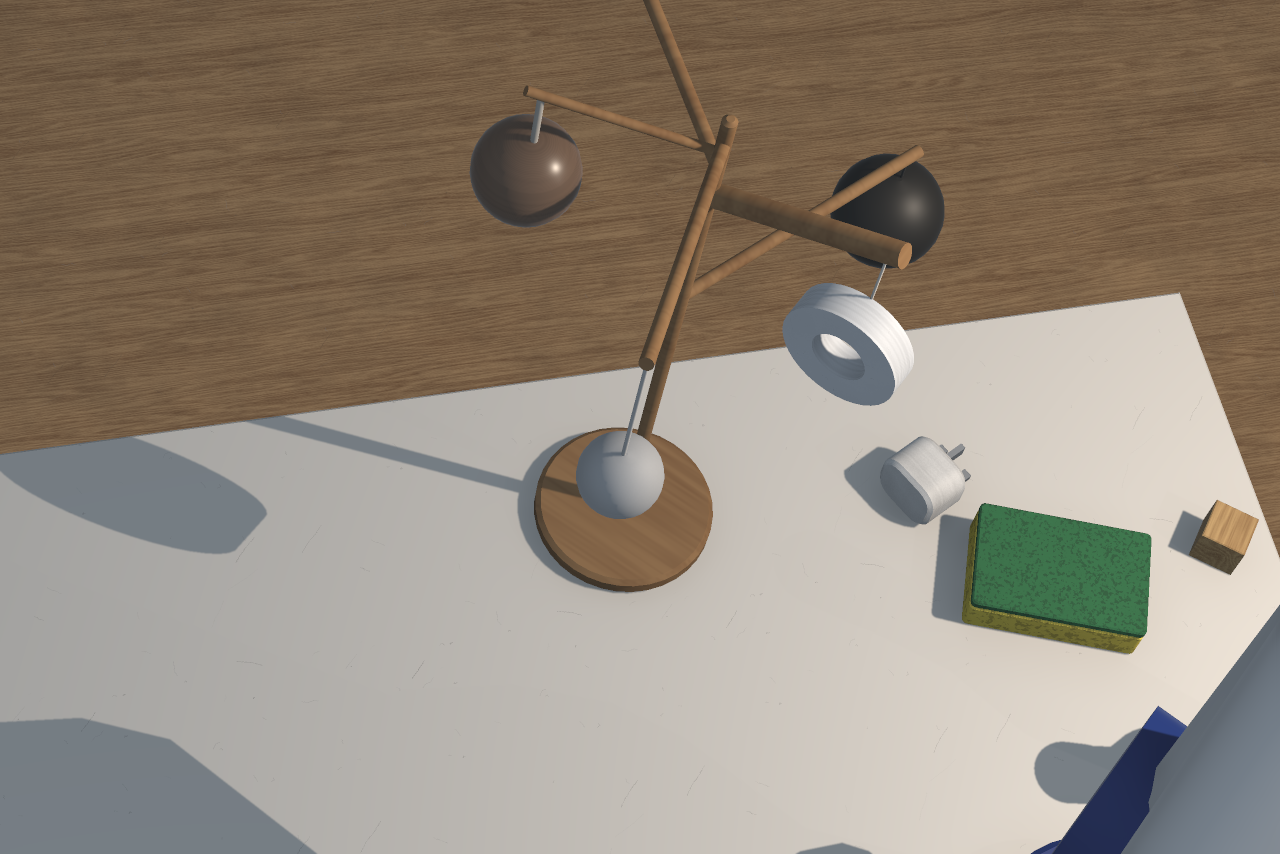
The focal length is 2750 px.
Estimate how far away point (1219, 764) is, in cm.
116.1
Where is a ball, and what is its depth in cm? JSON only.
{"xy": [895, 206], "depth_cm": 156.9}
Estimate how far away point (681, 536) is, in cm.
169.7
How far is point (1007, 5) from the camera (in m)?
3.11
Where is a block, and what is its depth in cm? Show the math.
Pixel: (1223, 537)
Edges: (1210, 565), (1237, 509)
Apparent size = √((1237 - 1210)² + (565 - 509)²) = 62 px
Real size ≈ 3.9 cm
Depth = focal length · real size / apparent size = 2750 · 3.9 / 62 = 173.0 cm
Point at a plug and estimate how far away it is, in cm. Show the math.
Pixel: (924, 479)
Edges: (894, 500), (964, 449)
Apparent size = √((964 - 894)² + (500 - 449)²) = 87 px
Real size ≈ 5.6 cm
Depth = focal length · real size / apparent size = 2750 · 5.6 / 87 = 177.0 cm
